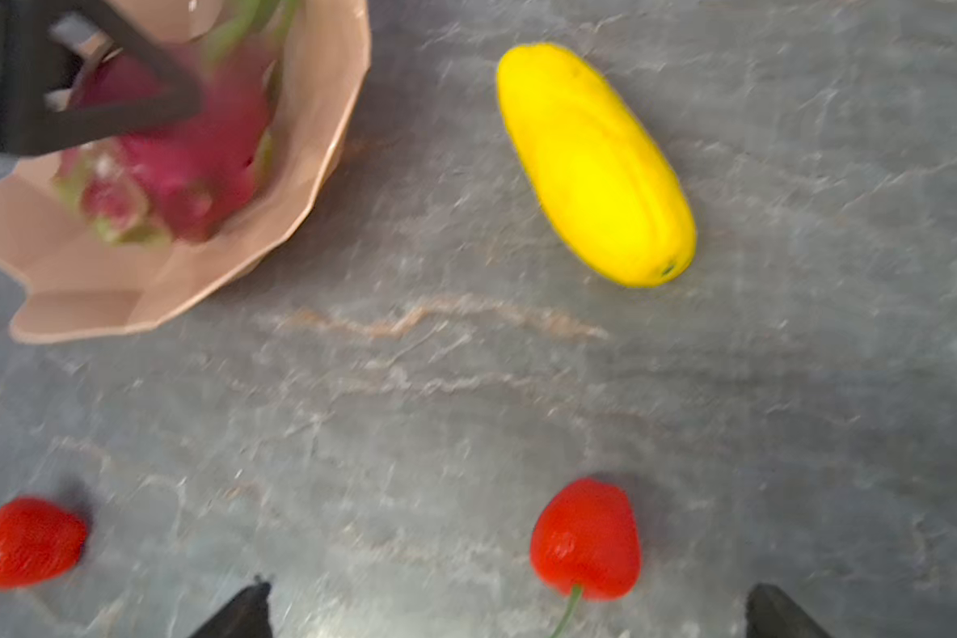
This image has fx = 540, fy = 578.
Does nudging the yellow ribbed fruit at pixel <596, 164> on its right side, as the camera sees it, move it closer or farther, relative to the magenta dragon fruit at pixel <192, 149>?
closer
Slicing the image top to bottom at a point between the magenta dragon fruit at pixel <192, 149> and the yellow ribbed fruit at pixel <596, 164>, would the magenta dragon fruit at pixel <192, 149> be in the right or left half?
left
